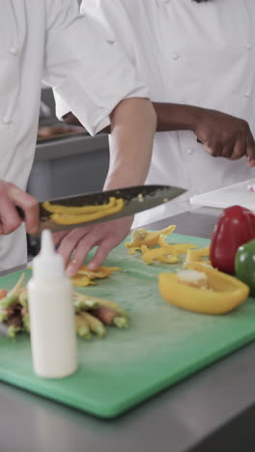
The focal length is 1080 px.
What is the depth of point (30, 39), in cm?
182.4
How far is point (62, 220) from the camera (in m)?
1.464
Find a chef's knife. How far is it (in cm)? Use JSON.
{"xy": [102, 197], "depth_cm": 144.7}
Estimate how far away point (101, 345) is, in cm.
133.1
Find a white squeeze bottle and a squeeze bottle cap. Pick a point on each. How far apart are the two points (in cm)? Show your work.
White squeeze bottle: at (51, 315), depth ~ 119.1 cm
Squeeze bottle cap: at (47, 260), depth ~ 118.9 cm
Difference in the image plane ~ 6.1 cm
Depth difference = 119.1 - 118.9 = 0.2 cm
Distance = sqrt(difference in the image plane**2 + depth difference**2) = sqrt(6.1**2 + 0.2**2) = 6.1 cm
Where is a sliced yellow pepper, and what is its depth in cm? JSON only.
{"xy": [204, 297], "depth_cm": 139.0}
